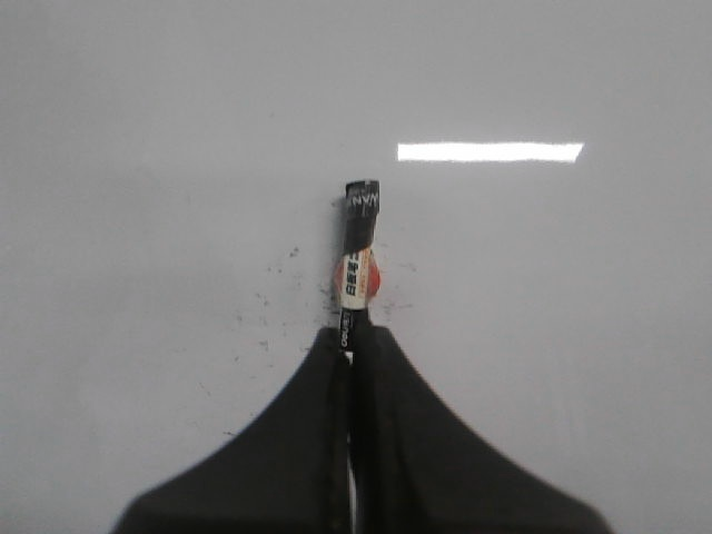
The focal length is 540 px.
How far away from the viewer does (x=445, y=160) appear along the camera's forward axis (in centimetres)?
34.3

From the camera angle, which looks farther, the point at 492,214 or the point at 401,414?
the point at 492,214

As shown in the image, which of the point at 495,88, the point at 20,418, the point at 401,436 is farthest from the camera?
the point at 20,418

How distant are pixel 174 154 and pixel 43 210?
0.299 ft

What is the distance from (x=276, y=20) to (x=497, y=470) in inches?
12.58

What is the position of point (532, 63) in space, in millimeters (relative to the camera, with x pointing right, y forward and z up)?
(107, 336, 109)

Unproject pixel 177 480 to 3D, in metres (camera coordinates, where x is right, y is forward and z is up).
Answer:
(-0.020, 0.062, -0.027)

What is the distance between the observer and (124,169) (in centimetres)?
34.5

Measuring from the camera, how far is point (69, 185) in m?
0.347

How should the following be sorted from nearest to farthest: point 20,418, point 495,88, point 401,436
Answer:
point 401,436
point 495,88
point 20,418

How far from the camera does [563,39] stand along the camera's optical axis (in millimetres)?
334

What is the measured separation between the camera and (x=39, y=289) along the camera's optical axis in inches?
13.97

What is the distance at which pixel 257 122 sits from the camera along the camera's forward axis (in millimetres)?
341

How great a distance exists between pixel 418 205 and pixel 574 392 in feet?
0.525

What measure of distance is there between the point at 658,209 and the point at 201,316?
0.297 meters

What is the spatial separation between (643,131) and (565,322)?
12.8 cm

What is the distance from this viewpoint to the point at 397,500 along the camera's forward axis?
6.7 centimetres

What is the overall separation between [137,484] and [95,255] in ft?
0.511

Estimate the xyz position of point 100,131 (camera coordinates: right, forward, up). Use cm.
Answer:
(-16.0, 34.3, 6.9)

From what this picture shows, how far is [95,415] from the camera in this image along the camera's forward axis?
0.363 meters

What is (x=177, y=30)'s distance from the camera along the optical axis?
0.336m

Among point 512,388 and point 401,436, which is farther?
point 512,388

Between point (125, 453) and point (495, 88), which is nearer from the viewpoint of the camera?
point (495, 88)
